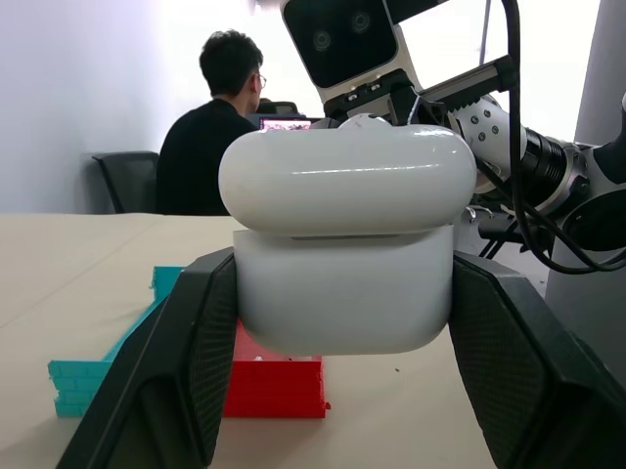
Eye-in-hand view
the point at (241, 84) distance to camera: 120.9 cm
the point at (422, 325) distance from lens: 8.4 cm
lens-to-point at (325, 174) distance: 7.7 cm
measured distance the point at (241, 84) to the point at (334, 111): 112.6 cm
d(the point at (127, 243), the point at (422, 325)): 51.9 cm
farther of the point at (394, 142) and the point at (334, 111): the point at (334, 111)
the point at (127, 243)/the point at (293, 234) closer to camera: the point at (293, 234)
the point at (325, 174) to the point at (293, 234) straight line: 1.5 cm
